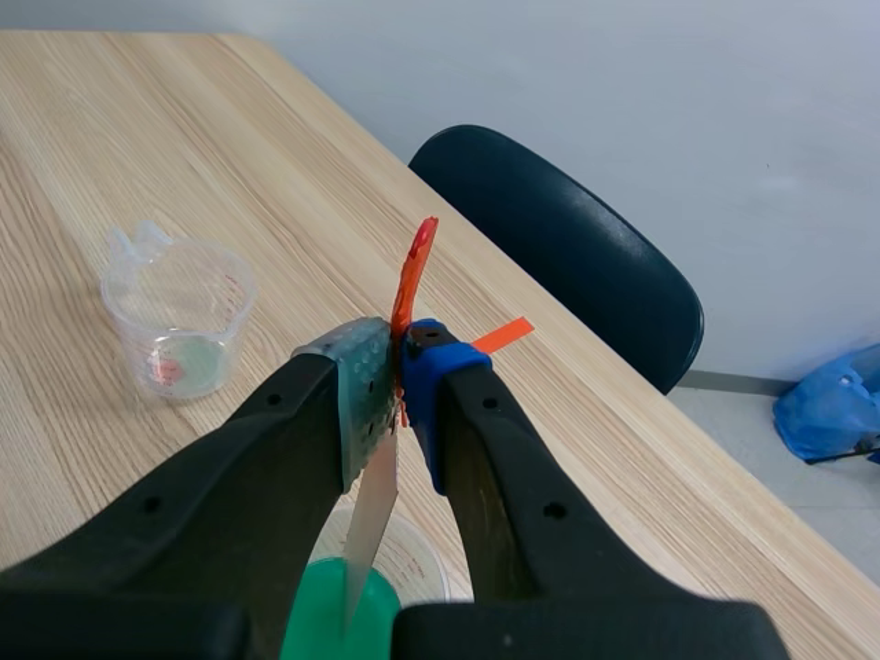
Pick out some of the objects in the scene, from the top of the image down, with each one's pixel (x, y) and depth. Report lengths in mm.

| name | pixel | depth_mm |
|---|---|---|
| black chair | [561, 234] | 654 |
| clear plastic measuring cup | [179, 308] | 435 |
| orange strip | [520, 327] | 564 |
| blue plastic bag | [836, 406] | 1605 |
| clear plastic container | [404, 558] | 363 |

